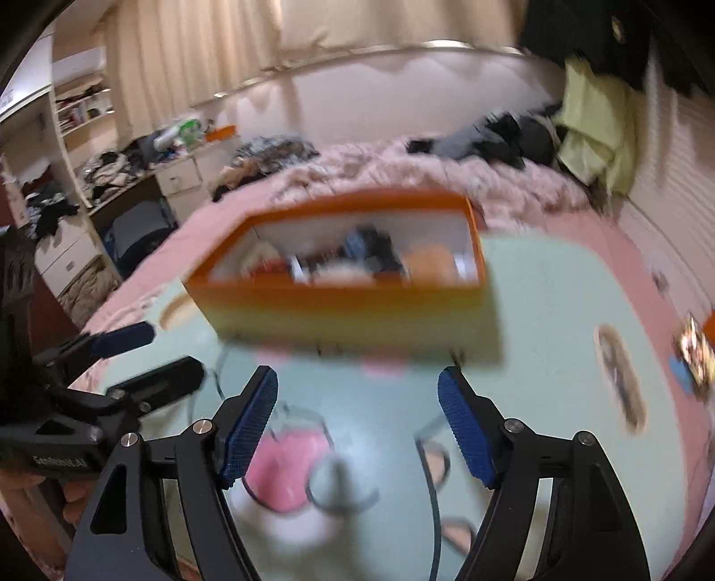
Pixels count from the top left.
1. Checking: how far is point [242, 485] from my camera right now, in inches? Return JSON.
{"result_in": 5.5}
2. what's the real distance point [242, 485] to point [410, 454]
Give it in inches. Return JSON.
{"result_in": 4.4}
3. What depth would a depth sensor at the camera report for point [349, 94], in inches? Return JSON.
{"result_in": 42.7}
4. closest to cam between point [227, 293] and point [231, 443]? Return JSON.
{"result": "point [231, 443]"}
5. Does the camera see point [302, 310] from a shorter distance than point [397, 113]? Return JSON.
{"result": true}
6. From the camera, how far is point [410, 454], in inches? Return JSON.
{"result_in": 5.7}
